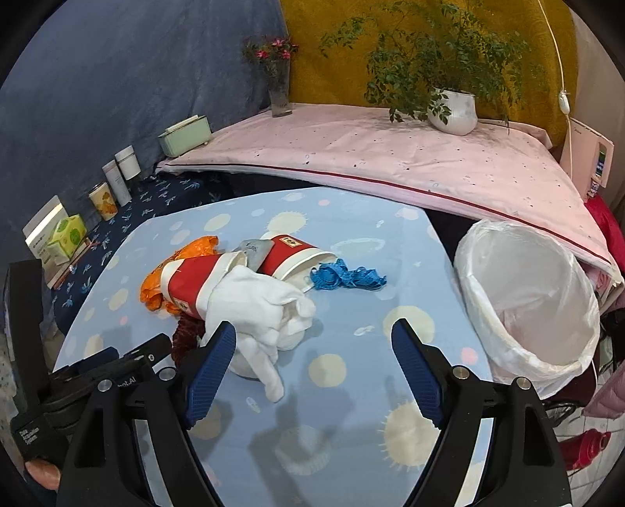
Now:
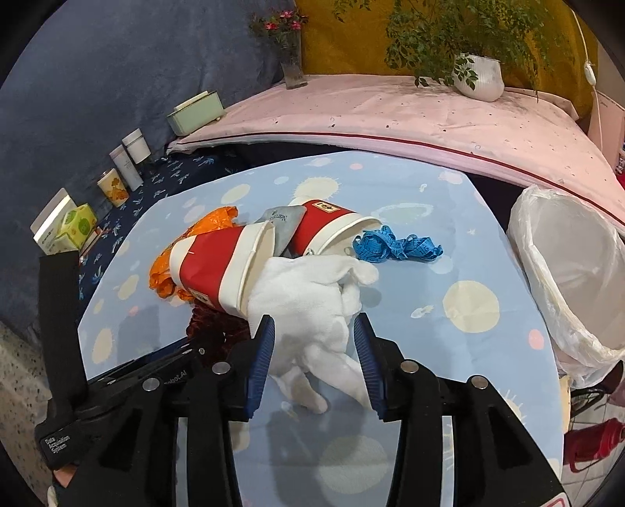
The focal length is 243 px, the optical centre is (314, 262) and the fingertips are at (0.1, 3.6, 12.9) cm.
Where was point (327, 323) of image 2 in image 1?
[270, 339]
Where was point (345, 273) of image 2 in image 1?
[289, 301]
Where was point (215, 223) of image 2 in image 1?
[199, 250]
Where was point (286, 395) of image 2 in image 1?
[251, 391]
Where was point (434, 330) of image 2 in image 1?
[373, 346]
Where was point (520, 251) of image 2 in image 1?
[461, 280]
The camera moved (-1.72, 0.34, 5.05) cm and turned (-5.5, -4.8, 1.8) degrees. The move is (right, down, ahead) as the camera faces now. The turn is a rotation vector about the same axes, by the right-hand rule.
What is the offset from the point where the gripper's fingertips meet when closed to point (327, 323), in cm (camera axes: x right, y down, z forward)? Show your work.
In image 1: (270, 339)
Lens distortion: too large to triangulate
Depth ≈ 14.8 cm
Right of the camera = (x - centre x) × depth / focal length = (327 - 314) × 14.8 / 243 = 0.8 cm
Down from the camera = (y - centre y) × depth / focal length = (323 - 262) × 14.8 / 243 = 3.7 cm
From the fingertips = (right, down, depth) - fingertips = (0.8, 3.7, 14.8) - (0.1, 3.6, 12.9) = (0.7, 0.1, 1.9) cm
Between the fingers? no
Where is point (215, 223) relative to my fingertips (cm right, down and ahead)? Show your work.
In image 1: (199, 250)
Lens distortion: small
Corrected for the turn = (199, 250) rotated by (5.5, 4.8, -1.8) degrees = (222, 230)
Shift in x = 222 - 215 = 7 px, too small to triangulate
Depth ≈ 25.3 cm
Right of the camera ≈ -11.0 cm
Down from the camera ≈ -4.4 cm
From the fingertips = (right, down, depth) - fingertips = (-11.0, -4.4, 25.3) - (0.1, 3.6, 12.9) = (-11.1, -8.0, 12.4) cm
Between the fingers? no
